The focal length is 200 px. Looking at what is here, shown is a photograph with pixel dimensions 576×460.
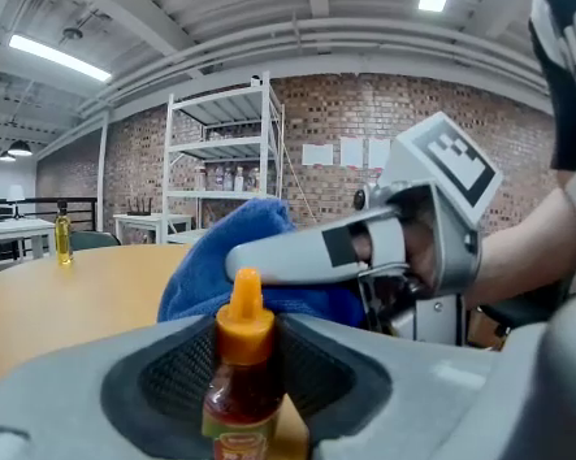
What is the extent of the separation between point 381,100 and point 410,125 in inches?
14.51

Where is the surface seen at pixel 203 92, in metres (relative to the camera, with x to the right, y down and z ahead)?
(-0.996, -1.752, 2.005)

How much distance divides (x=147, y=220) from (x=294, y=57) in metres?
2.396

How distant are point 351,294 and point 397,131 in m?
2.179

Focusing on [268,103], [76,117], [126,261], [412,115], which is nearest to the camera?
[126,261]

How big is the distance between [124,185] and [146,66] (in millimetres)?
1794

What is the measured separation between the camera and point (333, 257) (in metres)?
0.101

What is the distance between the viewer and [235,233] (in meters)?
0.117

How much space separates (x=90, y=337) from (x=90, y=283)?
22.6 cm

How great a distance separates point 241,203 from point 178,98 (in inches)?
67.97

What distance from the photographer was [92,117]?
2168 mm

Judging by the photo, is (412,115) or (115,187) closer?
(412,115)

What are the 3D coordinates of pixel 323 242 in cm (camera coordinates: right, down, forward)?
(1.8, 0.6, 10.1)

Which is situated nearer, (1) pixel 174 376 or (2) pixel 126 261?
(1) pixel 174 376

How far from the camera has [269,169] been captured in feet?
6.497

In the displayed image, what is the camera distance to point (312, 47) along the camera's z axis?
1677mm

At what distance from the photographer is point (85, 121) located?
88.76 inches

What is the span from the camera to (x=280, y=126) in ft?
6.162

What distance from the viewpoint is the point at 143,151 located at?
7.315 feet

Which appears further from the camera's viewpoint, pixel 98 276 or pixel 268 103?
pixel 268 103

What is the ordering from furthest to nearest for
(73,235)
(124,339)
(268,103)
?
(268,103) → (73,235) → (124,339)

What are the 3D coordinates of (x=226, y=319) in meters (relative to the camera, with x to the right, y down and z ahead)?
(-0.028, 0.044, 0.089)

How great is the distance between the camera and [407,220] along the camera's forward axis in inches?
4.20
